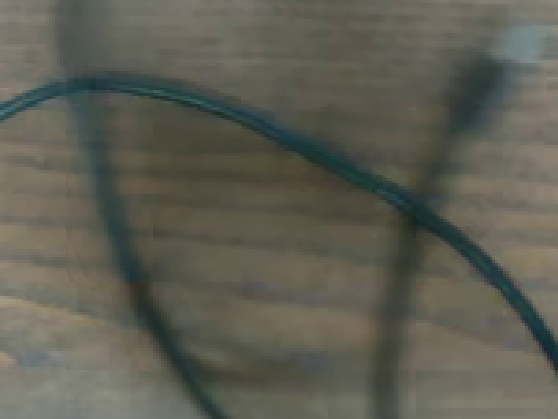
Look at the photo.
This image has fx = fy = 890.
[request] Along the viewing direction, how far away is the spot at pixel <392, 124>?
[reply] Approximately 0.292 metres.
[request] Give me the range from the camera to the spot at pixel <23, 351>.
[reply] The depth is 0.267 metres.
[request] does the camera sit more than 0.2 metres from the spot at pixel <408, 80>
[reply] Yes.
